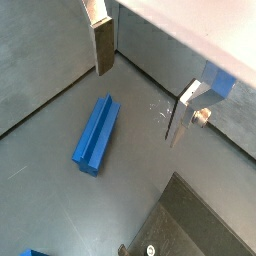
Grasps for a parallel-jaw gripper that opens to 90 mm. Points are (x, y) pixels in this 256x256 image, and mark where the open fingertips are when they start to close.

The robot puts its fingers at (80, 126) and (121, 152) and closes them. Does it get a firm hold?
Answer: Yes

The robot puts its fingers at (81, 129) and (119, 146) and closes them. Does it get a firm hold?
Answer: Yes

